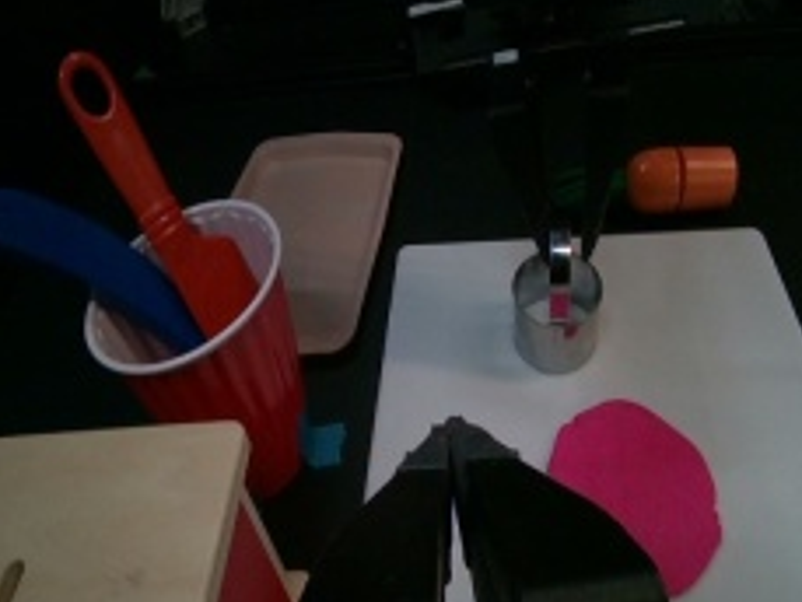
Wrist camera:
The orange toy near [688, 180] from the pink tray near [323, 208], distance in cm? Answer: ~27.6 cm.
How long is the orange toy in cm? Answer: ~7.2 cm.
